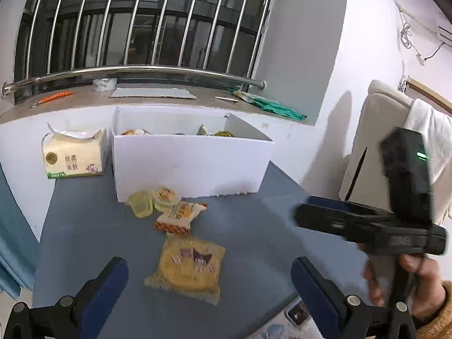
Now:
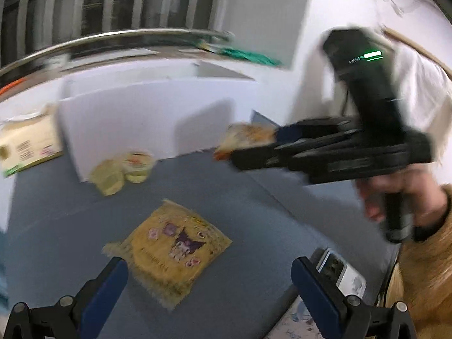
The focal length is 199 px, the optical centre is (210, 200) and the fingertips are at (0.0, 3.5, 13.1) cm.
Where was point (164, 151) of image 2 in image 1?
[188, 191]
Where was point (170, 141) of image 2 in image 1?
[194, 184]
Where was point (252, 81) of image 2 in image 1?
[271, 141]
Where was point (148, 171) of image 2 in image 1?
[172, 205]
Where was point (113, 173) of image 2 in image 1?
[146, 201]
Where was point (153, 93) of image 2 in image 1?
[187, 143]
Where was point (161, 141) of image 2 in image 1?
[187, 182]
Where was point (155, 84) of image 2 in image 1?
[189, 138]
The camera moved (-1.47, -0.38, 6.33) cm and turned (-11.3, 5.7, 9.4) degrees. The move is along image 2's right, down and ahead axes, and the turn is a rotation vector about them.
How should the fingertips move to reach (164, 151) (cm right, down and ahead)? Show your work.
In image 1: (188, 191)
Lens distortion: small
With the camera's turn undone = (188, 191) rotated by (11.3, -5.7, -9.4) degrees = (162, 156)
Parallax in y = 156 − 151 = 5 px, too small to triangulate
Estimated depth ≈ 26.9 cm
Right of the camera ≈ -6.5 cm
Down from the camera ≈ -6.9 cm
From the fingertips = (right, down, depth) − fingertips = (-6.5, -6.9, 26.9) − (0.0, 3.5, 13.1) = (-6.5, -10.4, 13.8) cm
If I closed now, would that point be between the fingertips? no
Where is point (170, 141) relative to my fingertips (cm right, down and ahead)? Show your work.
In image 1: (194, 184)
Lens distortion: small
With the camera's turn undone = (194, 184) rotated by (11.3, -5.7, -9.4) degrees = (167, 148)
Parallax in y = 148 − 141 = 7 px, too small to triangulate
Estimated depth ≈ 26.3 cm
Right of the camera ≈ -5.6 cm
Down from the camera ≈ -8.2 cm
From the fingertips = (right, down, depth) − fingertips = (-5.6, -8.2, 26.3) − (0.0, 3.5, 13.1) = (-5.6, -11.7, 13.2) cm
If I closed now, would that point be between the fingertips? no
